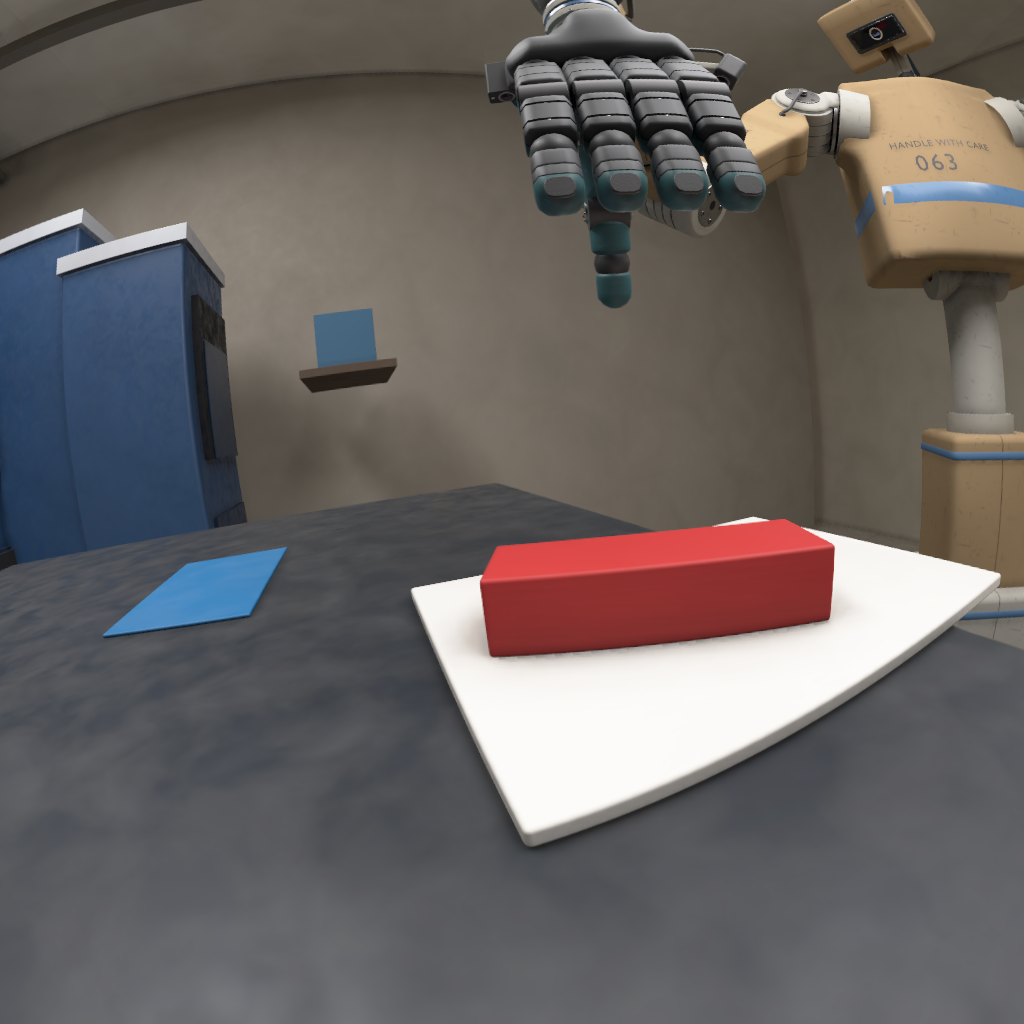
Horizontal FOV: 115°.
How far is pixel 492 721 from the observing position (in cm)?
15.9

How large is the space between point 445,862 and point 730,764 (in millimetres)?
84

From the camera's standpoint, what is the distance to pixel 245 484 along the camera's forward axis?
7.401ft

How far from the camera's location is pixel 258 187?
80.02 inches

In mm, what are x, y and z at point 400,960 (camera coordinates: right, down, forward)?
(-23, 94, 77)

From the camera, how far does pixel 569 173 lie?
18.6cm

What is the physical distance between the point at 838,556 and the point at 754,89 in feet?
12.385

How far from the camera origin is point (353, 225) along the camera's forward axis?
7.300 feet

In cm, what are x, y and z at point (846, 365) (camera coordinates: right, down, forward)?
(250.3, -109.6, 315.0)

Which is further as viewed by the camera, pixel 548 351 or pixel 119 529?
pixel 548 351

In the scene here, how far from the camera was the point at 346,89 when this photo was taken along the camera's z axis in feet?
6.747

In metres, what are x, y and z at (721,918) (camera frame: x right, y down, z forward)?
(0.045, 0.086, 0.078)

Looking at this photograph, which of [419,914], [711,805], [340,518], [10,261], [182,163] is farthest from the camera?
[182,163]

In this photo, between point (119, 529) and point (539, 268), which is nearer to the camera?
point (119, 529)

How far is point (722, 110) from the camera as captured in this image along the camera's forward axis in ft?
0.595

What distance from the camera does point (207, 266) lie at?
4.881 ft

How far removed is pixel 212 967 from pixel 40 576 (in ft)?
2.407

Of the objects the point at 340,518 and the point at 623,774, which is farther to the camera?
the point at 340,518

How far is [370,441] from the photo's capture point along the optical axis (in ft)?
7.942

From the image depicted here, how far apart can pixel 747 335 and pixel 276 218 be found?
2933 mm

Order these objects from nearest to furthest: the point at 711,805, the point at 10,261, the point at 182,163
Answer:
the point at 711,805
the point at 10,261
the point at 182,163

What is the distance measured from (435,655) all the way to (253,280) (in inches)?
100.72

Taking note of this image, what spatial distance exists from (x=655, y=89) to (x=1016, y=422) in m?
3.387
